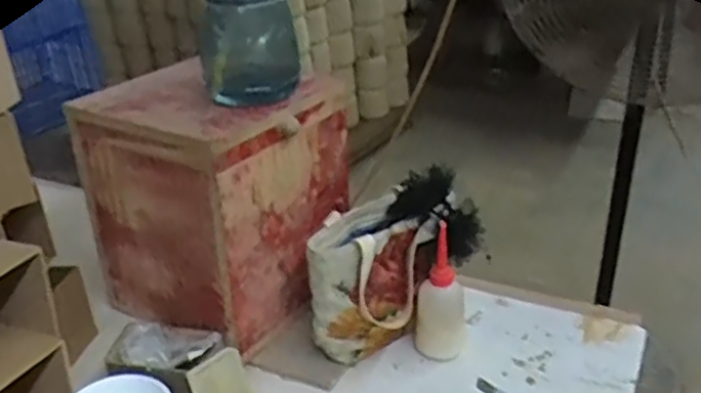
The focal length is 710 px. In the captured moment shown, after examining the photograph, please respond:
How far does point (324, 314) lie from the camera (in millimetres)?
852

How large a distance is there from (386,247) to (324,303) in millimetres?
101

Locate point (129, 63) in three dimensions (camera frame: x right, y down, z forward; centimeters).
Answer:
(-82.3, -49.5, 263.2)

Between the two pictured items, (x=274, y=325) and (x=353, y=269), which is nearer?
(x=353, y=269)

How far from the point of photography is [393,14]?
270.3 cm

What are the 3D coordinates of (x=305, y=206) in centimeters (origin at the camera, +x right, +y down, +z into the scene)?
(-5.8, 1.3, 91.6)

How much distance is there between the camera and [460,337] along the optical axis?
0.871 metres

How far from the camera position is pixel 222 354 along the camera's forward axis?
81.5cm

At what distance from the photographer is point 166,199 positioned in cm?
83.2

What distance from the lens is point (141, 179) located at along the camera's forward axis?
2.767 feet

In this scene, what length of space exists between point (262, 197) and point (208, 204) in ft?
0.230

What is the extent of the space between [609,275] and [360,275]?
0.926 metres

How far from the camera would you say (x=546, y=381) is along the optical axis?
2.758ft

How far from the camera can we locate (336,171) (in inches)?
37.55

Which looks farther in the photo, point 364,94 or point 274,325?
point 364,94

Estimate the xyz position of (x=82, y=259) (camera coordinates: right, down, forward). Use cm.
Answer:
(-43.0, 10.1, 113.2)

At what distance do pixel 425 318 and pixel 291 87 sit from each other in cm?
33.3

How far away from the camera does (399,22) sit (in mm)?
2771

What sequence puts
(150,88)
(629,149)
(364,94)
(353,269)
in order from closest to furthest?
(353,269)
(150,88)
(629,149)
(364,94)

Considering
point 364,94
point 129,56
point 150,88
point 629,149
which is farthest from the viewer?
point 364,94

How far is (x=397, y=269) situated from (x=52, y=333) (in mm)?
401

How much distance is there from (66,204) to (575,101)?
5.966 feet

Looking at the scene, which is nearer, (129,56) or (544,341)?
(544,341)
